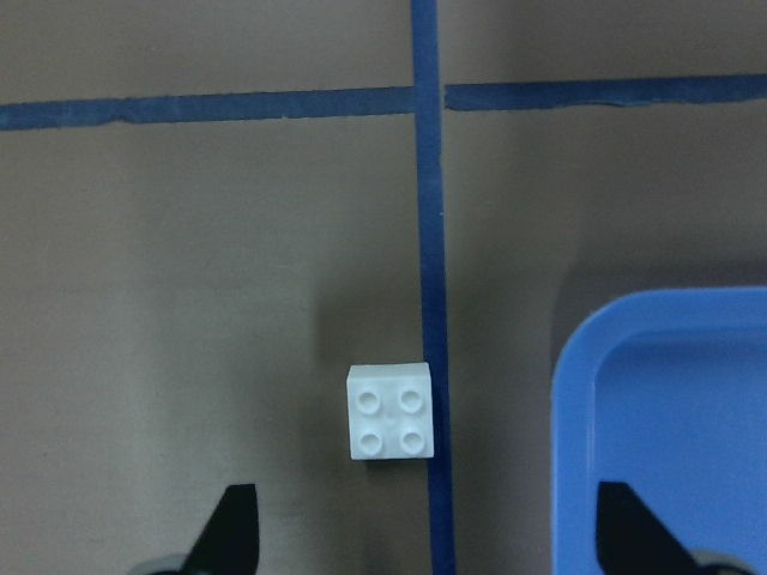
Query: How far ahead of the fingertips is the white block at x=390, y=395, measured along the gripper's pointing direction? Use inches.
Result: about 2.1 in
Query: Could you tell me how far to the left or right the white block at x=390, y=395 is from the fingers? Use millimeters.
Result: left 12 mm
